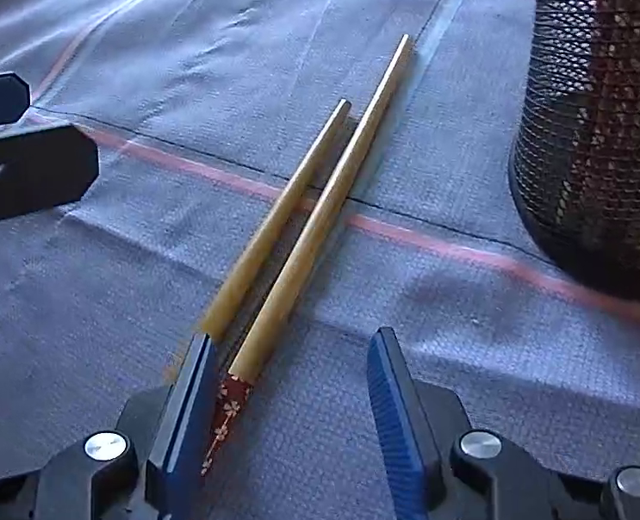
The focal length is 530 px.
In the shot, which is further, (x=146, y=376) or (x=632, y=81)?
(x=146, y=376)

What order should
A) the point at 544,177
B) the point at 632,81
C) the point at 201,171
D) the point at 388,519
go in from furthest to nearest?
1. the point at 201,171
2. the point at 544,177
3. the point at 388,519
4. the point at 632,81

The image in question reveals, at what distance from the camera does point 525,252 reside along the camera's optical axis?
13.9 centimetres

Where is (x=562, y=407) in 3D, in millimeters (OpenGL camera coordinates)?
(58, -36, -113)

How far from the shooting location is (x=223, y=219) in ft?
0.531

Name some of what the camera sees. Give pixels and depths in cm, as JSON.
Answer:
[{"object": "cloth-covered tabletop", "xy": [546, 384], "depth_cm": 11.7}]

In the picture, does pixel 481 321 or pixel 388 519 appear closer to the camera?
pixel 388 519

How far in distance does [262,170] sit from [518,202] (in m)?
0.082

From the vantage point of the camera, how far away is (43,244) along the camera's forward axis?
0.168 meters

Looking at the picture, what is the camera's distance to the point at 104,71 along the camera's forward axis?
0.723 ft

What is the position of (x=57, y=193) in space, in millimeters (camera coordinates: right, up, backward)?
(-57, 14, -103)

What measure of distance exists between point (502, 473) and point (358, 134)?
0.120m

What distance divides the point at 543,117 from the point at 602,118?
0.022 metres

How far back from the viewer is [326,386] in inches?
5.06

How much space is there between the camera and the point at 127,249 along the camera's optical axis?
161mm

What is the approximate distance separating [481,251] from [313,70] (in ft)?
0.331

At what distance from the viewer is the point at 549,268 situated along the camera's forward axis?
5.37 inches

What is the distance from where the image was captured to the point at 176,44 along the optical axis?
221 mm
